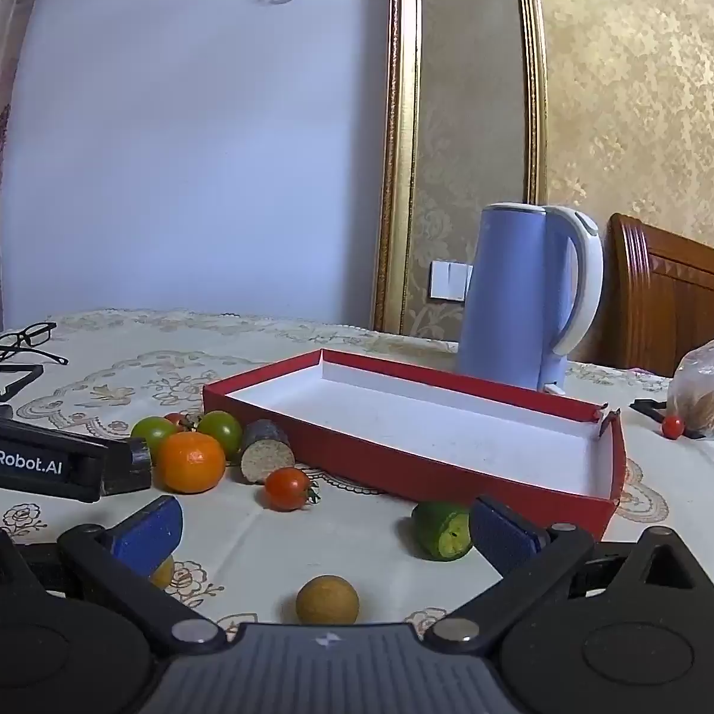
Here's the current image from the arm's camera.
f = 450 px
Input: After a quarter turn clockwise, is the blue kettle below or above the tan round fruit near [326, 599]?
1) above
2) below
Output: 2
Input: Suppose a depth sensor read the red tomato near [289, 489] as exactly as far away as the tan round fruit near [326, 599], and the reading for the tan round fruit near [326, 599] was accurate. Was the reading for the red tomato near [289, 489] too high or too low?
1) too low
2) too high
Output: 1
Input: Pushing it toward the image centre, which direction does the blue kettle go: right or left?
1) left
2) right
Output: 1
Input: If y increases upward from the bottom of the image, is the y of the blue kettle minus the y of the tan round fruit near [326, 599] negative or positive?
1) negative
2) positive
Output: 2
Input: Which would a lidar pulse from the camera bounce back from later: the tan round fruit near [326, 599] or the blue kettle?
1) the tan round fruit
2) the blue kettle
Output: 2
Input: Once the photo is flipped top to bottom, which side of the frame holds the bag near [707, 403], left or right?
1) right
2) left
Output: 1
